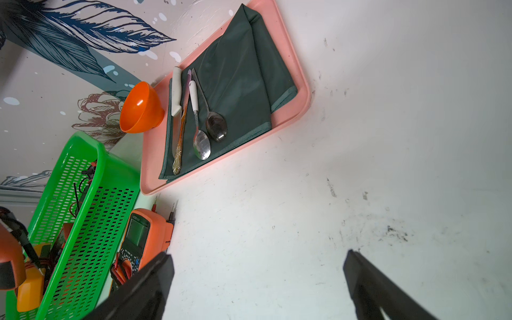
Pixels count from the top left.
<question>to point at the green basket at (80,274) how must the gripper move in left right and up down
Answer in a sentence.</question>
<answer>Lining the jaws up with the green basket at (80,274) requires a translation of 0.331 m to the left and 0.242 m down.</answer>
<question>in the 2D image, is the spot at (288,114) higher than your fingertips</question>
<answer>Yes.</answer>
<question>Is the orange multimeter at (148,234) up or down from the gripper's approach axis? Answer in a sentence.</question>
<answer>In the tool frame, the vertical direction toward the orange multimeter at (148,234) is down.</answer>
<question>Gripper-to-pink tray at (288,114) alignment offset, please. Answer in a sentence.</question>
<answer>The sideways and vertical offset from the gripper's axis to the pink tray at (288,114) is 0.043 m to the right and 0.027 m up.</answer>
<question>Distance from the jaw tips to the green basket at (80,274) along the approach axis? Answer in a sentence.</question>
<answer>The gripper's remaining advance to be level with the green basket at (80,274) is 0.144 m.</answer>
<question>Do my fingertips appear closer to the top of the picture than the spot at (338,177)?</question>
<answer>No.</answer>
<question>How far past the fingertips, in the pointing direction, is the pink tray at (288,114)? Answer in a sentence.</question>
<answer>The approach depth from the fingertips to the pink tray at (288,114) is about 0.191 m.</answer>
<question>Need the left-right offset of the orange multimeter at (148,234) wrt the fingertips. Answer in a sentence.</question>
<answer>For the fingers to line up with the orange multimeter at (148,234), the hand should shift 0.174 m to the left.</answer>
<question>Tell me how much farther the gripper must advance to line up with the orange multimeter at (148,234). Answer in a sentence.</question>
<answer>The approach-axis offset between the TCP and the orange multimeter at (148,234) is 0.140 m.</answer>
